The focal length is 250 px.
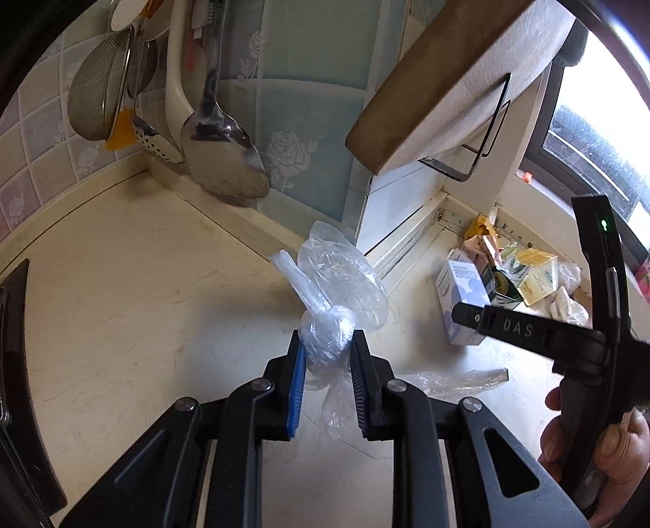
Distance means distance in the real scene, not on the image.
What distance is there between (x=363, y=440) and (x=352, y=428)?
12mm

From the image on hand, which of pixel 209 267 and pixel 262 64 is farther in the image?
pixel 209 267

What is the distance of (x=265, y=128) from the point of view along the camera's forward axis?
6.78 inches

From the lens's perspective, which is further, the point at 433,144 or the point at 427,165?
the point at 427,165

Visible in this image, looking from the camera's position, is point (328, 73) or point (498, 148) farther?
point (498, 148)

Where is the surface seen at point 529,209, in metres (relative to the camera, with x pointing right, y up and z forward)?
(0.382, 0.122, 0.335)

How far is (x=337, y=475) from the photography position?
5.08 inches

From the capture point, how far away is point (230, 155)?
187 mm

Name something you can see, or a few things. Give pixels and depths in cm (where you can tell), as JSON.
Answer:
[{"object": "wooden cutting board", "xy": [439, 81], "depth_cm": 5.7}, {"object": "strainer", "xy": [98, 97]}, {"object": "cream counter", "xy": [142, 305], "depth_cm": 19.8}, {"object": "clear plastic bag", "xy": [341, 276]}, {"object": "large metal ladle", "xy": [228, 158], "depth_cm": 19.0}]

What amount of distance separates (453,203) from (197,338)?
1.261 feet

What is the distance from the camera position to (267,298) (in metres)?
0.225

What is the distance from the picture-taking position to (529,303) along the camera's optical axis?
26.1 cm

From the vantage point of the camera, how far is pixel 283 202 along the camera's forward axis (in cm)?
21.1

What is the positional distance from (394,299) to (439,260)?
0.102 metres

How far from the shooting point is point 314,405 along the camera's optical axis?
16.4 cm

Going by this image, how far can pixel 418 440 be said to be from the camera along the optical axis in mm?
52

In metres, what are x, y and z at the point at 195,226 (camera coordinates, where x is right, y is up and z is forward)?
(-0.162, 0.062, 0.284)
